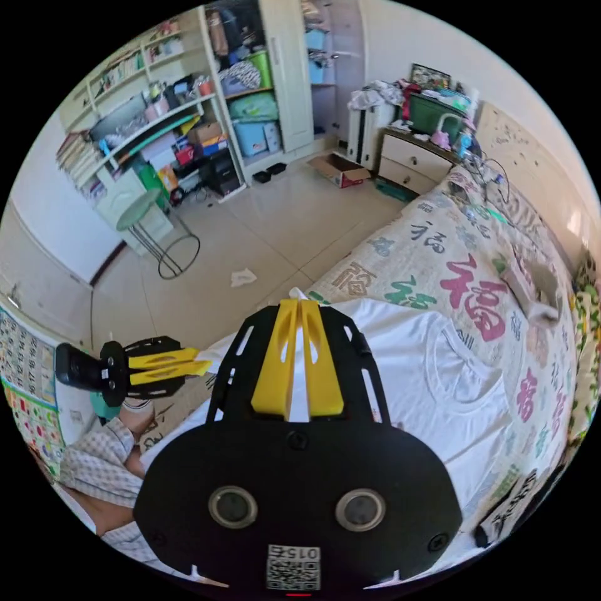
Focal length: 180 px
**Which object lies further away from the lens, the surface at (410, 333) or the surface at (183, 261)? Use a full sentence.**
Comparing how far the surface at (410, 333) and the surface at (183, 261) are from the camera, the farther is the surface at (183, 261).

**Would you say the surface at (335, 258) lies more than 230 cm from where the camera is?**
Nope

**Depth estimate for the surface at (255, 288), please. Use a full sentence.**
The distance between the lens and the surface at (255, 288) is 90.2 cm.

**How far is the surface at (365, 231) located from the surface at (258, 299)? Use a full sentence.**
The surface at (365, 231) and the surface at (258, 299) sit about 77.7 cm from each other.

